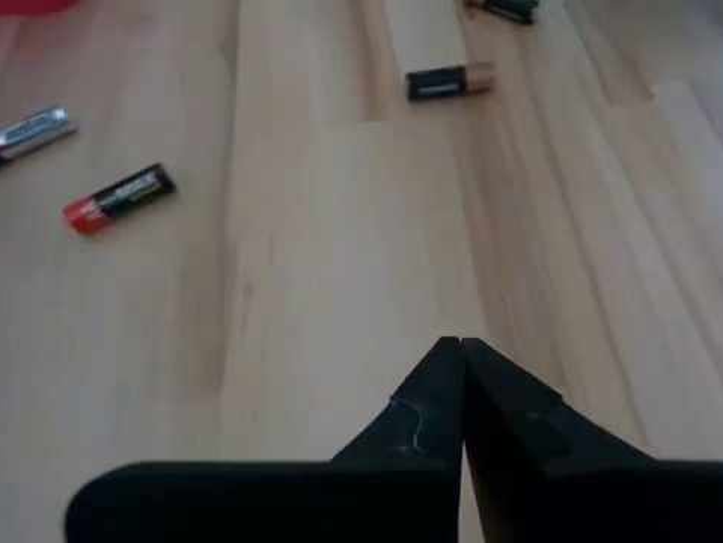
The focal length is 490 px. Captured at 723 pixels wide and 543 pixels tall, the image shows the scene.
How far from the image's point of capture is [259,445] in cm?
19.1

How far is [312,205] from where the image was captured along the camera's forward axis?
24.2 centimetres

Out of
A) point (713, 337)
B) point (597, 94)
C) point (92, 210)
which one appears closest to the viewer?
point (713, 337)

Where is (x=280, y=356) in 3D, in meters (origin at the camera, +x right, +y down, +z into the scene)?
(-0.033, 0.035, 0.207)

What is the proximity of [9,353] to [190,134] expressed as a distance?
0.435ft

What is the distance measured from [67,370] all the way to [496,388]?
201 mm

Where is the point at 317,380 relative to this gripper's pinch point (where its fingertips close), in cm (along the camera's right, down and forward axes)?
(-3.9, 2.5, 9.3)

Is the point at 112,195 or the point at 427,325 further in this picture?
the point at 112,195

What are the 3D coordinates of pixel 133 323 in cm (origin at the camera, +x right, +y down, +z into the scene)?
(-9.8, 2.3, 22.1)

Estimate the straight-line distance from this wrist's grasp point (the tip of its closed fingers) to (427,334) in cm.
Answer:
9.8

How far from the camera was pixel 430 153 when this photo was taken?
0.251 m

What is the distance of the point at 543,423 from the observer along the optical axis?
2.51 inches

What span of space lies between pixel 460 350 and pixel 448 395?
2.2 cm

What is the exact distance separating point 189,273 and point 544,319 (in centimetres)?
16.0

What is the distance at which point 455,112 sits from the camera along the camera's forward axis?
26.2 cm

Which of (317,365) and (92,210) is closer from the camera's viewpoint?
(317,365)

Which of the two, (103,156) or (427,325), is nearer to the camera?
(427,325)

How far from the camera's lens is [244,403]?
0.199 metres

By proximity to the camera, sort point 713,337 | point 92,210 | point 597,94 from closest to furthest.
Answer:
point 713,337
point 92,210
point 597,94

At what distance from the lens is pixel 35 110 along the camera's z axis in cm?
29.3

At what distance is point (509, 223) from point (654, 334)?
0.079 meters

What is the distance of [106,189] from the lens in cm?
24.2

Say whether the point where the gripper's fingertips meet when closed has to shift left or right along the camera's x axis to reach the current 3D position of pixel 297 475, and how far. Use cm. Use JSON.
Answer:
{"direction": "left", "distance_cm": 2.6}

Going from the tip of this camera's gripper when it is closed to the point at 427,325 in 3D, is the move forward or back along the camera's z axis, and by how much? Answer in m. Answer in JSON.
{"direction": "forward", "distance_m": 0.099}

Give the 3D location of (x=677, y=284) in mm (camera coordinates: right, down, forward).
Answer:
(139, 6, 202)

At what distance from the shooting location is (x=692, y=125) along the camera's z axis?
24.3cm

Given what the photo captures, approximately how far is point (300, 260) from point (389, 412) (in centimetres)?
16.3
